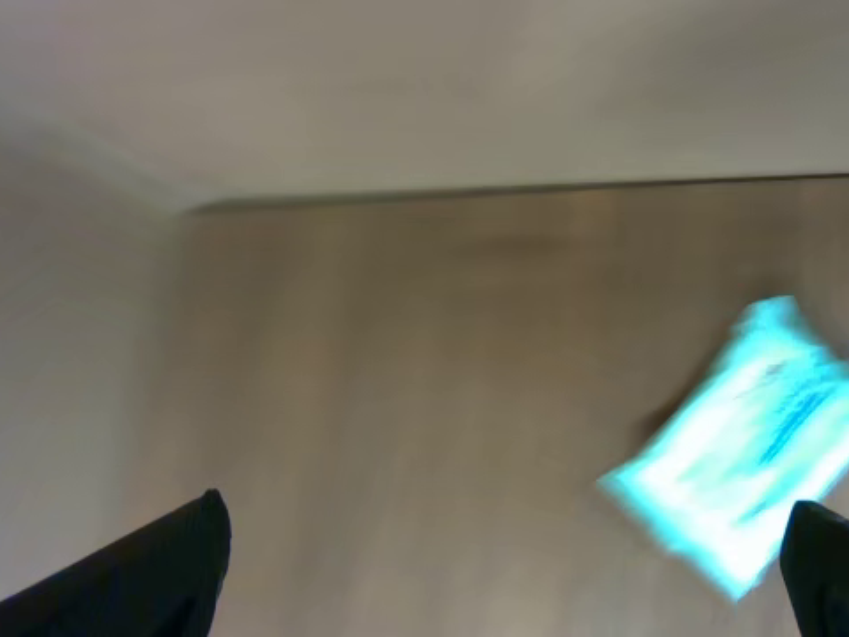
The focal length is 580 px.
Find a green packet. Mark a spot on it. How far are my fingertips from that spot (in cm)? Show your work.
Where the fingertips would meet: at (504, 527), depth ≈ 9.5 cm
Green packet: at (764, 439), depth ≈ 28.2 cm
Ahead = object depth - fingertip depth = 28.2 - 9.5 = 18.7 cm
Right of the fingertips ≈ 12.8 cm
Down from the fingertips ≈ 2.6 cm
Straight-line distance = sqrt(ahead^2 + right^2 + down^2) = sqrt(18.7^2 + 12.8^2 + 2.6^2) = 22.8 cm
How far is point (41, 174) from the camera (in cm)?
41.3
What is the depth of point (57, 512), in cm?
43.8
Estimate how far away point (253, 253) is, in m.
0.473
